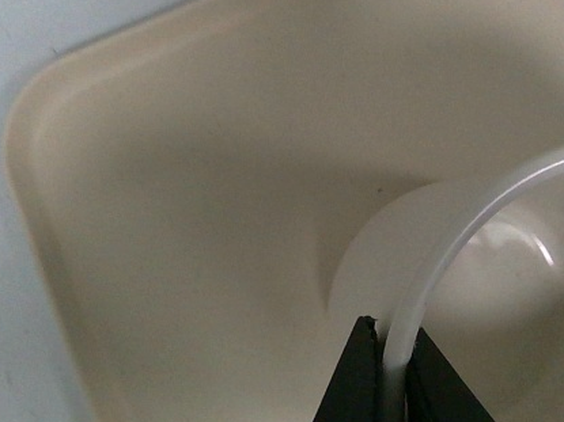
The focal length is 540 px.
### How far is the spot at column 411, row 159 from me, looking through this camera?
18.4cm

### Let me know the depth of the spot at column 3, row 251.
19.6cm

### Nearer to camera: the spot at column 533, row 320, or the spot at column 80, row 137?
the spot at column 533, row 320

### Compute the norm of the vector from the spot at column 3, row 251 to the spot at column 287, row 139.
10.6cm

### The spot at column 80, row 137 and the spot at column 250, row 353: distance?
9.6cm

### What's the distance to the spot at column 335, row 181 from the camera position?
18.6cm

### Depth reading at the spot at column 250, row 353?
18.3cm

